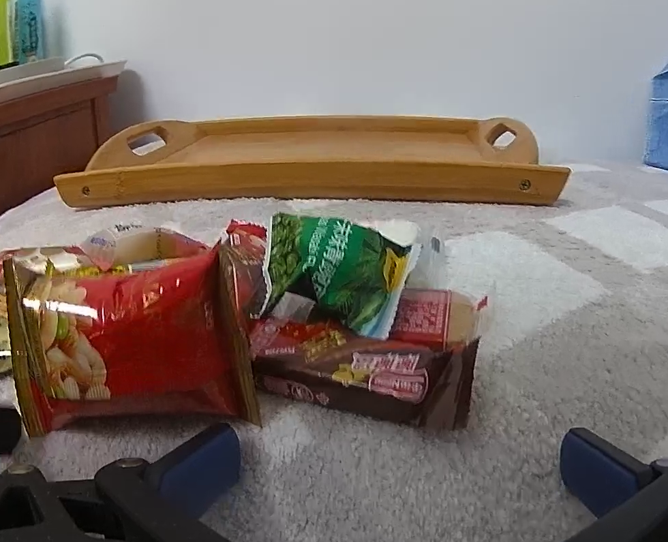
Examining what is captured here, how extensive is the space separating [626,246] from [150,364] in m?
0.262

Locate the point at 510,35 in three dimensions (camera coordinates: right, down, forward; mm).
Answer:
(236, -338, 632)

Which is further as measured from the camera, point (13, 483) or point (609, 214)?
point (609, 214)

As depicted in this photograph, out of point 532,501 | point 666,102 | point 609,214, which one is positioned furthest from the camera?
point 666,102

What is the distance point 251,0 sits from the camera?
2.220ft

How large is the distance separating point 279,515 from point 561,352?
122mm

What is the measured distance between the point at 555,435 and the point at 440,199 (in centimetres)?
20.9

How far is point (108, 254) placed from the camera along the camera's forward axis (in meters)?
0.219

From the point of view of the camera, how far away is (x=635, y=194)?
377 mm

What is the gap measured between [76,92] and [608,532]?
2.379 feet

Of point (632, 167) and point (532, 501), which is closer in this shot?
point (532, 501)

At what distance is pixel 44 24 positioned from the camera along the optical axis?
28.94 inches

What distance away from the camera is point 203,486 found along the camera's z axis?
10.4cm

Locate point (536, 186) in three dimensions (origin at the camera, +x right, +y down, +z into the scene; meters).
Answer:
(0.133, -0.058, 0.317)

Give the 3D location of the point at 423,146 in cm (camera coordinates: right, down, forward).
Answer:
(8.5, -12.2, 48.0)

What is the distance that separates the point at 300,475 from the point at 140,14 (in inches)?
31.53

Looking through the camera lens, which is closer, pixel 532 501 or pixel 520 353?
pixel 532 501

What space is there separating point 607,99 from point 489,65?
0.599ft

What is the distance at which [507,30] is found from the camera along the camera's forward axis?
2.068 ft

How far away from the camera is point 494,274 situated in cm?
23.5

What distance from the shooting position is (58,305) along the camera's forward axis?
0.458 feet

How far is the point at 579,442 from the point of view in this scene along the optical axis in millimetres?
112

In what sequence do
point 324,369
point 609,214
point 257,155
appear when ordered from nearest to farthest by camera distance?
point 324,369 < point 609,214 < point 257,155
